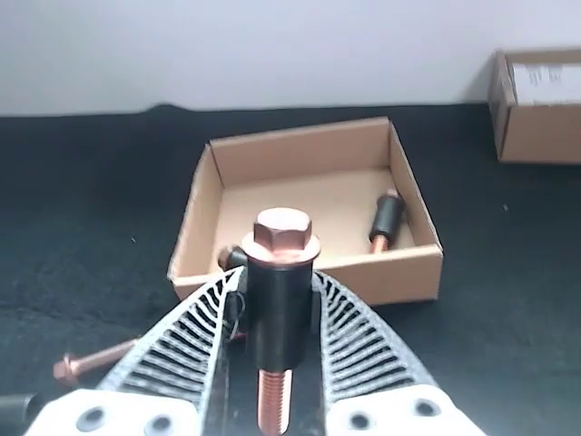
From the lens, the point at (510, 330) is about 23.2 cm away.
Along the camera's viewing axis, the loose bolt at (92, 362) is 24.3 cm out.
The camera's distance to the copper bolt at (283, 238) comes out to 11.1 cm.
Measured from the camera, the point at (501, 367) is 21.7 cm away.
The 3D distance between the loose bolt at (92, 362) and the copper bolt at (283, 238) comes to 19.2 cm.
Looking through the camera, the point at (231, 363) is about 24.5 cm away.
